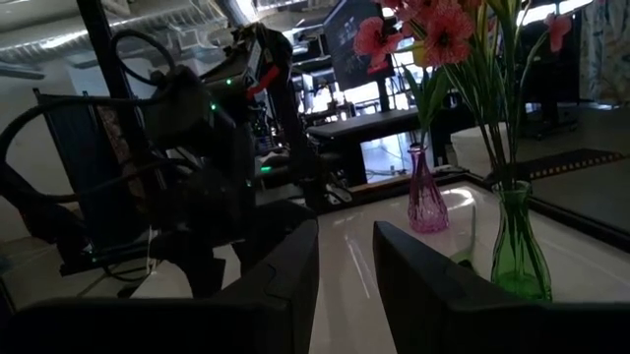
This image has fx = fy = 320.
Give the lateral move that would center the gripper on the green vase. Report lengths in mm.
Estimate: 205 mm right.

How far is it, along the gripper's heading, from the fingertips to the green vase? Report lengths in mm.
About 188 mm.

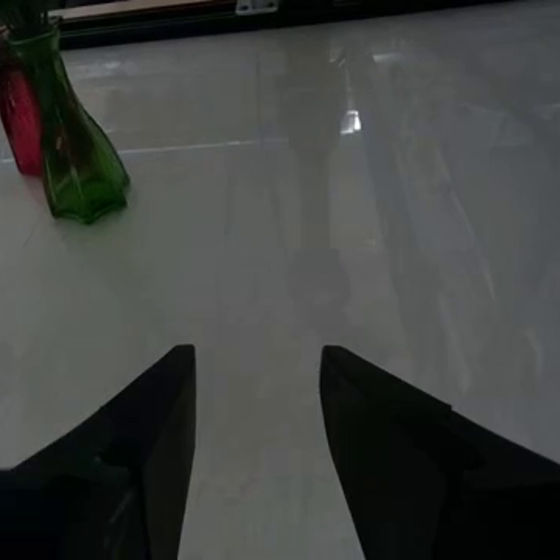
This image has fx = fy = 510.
Give the lateral move that would center the gripper on the green vase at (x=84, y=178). Report lengths in mm.
Estimate: 104 mm left.

How far is it, along the gripper's heading, from the fingertips to the green vase? Report lengths in mm.
About 256 mm.

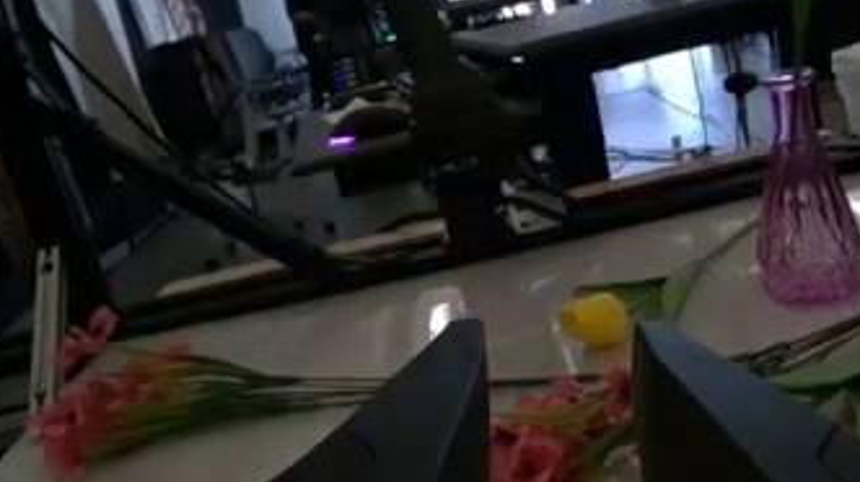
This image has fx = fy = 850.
Give the lateral move that would center the gripper on the yellow tulip at (x=597, y=314). Report lengths in mm.
Estimate: 63 mm right.

How far is it, along the gripper's heading, from the fingertips to the yellow tulip at (x=597, y=314)? Report lengths in mm.
About 392 mm.

